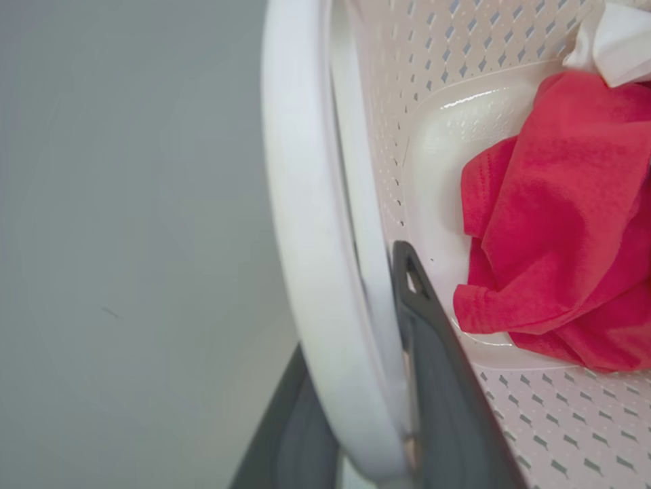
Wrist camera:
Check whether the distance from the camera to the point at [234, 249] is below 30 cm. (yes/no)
yes

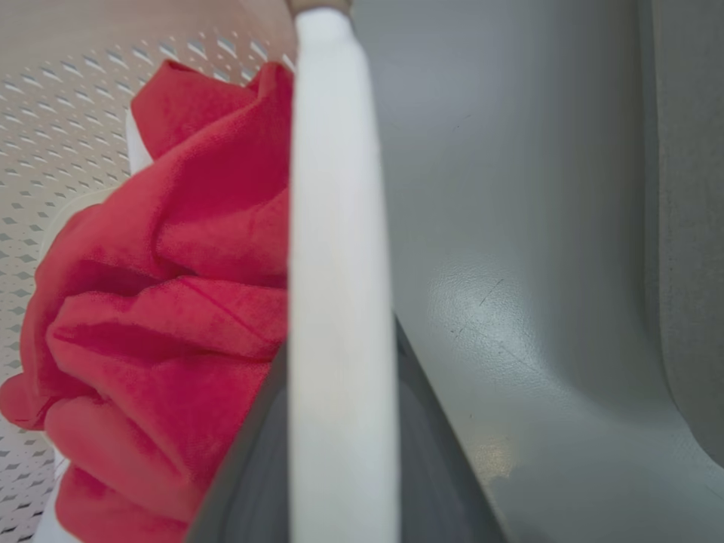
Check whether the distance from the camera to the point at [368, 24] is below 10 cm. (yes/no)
no

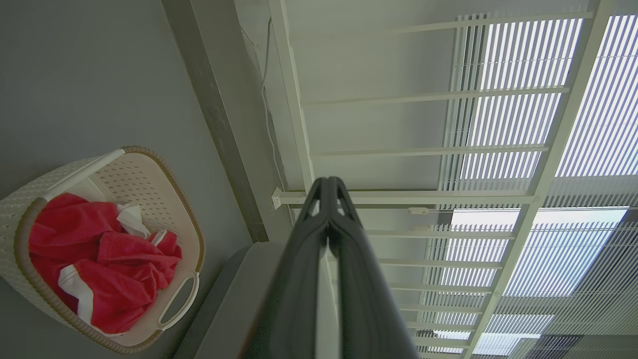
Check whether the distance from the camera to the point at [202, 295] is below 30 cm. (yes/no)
no

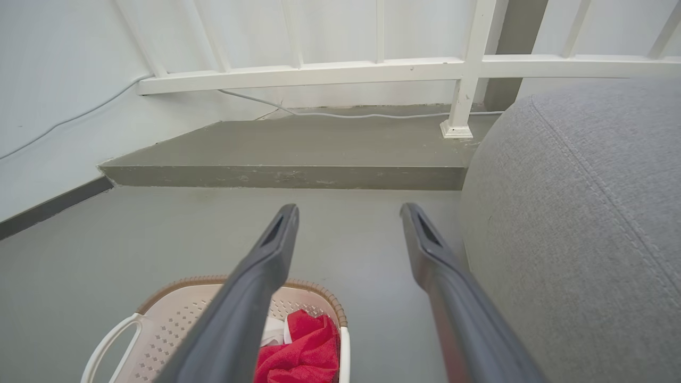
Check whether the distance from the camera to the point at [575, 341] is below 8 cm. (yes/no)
no

